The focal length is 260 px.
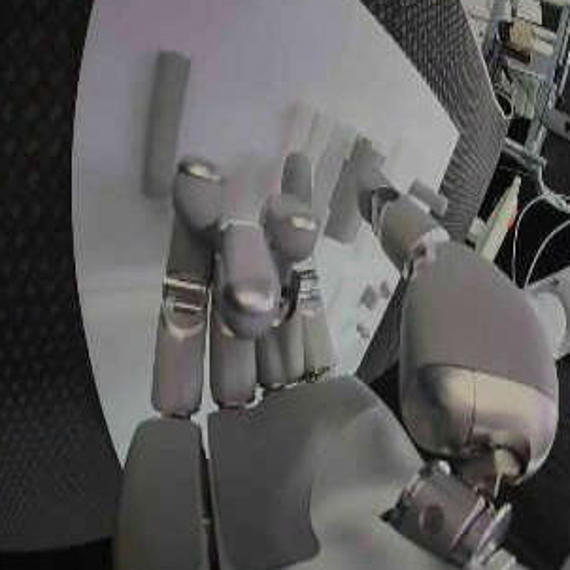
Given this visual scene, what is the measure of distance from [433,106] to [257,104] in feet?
0.66

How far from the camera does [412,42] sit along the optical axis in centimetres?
15.1

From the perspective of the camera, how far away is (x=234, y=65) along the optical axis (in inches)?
4.14

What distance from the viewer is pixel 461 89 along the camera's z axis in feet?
0.73

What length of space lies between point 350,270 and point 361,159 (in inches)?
4.95

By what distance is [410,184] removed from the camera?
23.8 cm

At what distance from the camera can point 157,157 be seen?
0.326ft

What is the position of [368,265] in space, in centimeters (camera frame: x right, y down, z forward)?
(9.6, -1.7, 27.7)

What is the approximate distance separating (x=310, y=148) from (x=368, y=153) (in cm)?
4.0

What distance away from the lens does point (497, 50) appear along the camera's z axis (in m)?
0.61

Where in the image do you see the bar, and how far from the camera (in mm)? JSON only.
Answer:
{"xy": [165, 123], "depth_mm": 92}

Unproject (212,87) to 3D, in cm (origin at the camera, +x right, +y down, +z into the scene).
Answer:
(-3.9, -7.5, 10.6)

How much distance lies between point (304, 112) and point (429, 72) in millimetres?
156

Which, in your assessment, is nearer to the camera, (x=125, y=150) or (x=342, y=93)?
(x=125, y=150)

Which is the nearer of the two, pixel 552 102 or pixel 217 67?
pixel 217 67

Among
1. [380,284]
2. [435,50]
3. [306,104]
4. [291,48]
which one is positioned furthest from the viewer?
[380,284]

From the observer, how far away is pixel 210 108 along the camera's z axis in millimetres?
112

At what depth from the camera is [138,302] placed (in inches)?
5.80
